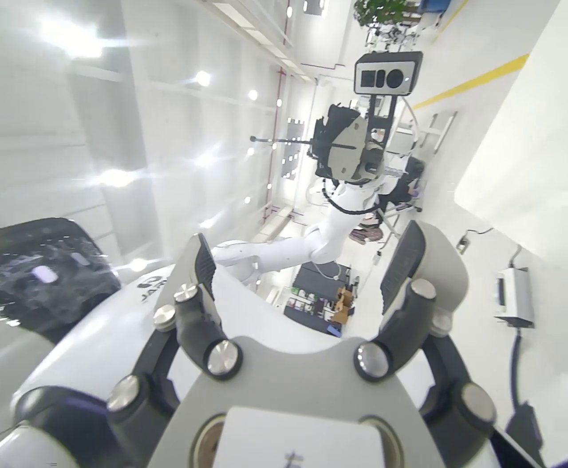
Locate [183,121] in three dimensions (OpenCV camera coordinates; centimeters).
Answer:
(-283.3, -235.0, 476.7)

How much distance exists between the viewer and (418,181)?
2706mm

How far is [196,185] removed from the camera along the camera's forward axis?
5372mm

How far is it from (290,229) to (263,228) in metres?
1.123

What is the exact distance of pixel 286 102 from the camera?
802.3 centimetres

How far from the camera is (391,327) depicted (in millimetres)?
65

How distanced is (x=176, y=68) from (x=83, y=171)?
288.1 centimetres

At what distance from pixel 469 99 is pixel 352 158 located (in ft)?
9.054

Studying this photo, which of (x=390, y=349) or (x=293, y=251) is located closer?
(x=390, y=349)

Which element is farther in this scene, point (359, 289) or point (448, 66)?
point (359, 289)

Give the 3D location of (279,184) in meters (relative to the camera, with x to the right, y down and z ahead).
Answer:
(-0.908, -1.454, 8.434)

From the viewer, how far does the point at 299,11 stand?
635.9 centimetres

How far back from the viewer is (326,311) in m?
4.481

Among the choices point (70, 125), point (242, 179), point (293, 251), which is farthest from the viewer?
point (242, 179)

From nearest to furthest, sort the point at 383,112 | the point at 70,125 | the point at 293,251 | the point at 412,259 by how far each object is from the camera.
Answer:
the point at 412,259 < the point at 383,112 < the point at 293,251 < the point at 70,125

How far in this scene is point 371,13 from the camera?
4.071m

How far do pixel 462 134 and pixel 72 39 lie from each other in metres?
5.728

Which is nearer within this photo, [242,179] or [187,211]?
[187,211]

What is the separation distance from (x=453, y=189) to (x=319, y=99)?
7.363 m

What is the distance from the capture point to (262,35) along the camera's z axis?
5525 mm

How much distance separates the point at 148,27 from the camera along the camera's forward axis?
3.839 metres

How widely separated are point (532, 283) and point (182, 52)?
6.565 metres

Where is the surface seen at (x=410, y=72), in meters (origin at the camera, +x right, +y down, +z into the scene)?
(0.110, -0.148, 0.199)
